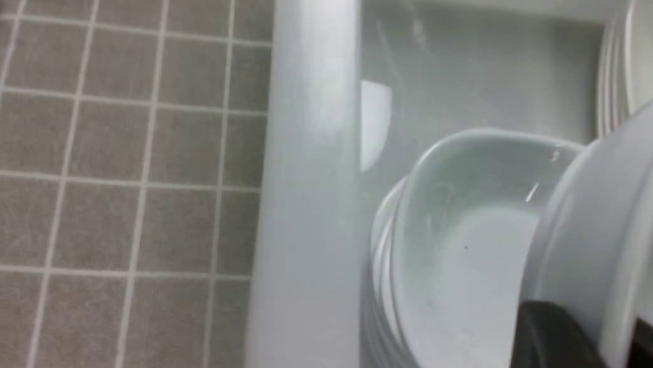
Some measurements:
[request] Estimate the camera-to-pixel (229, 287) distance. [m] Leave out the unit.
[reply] 0.298
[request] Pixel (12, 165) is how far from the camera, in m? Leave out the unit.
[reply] 0.304
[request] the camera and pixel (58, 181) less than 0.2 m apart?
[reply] no
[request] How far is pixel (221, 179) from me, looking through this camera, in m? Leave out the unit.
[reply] 0.318
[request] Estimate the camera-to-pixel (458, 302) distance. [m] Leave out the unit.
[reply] 0.232
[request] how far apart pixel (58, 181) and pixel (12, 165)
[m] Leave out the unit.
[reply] 0.024
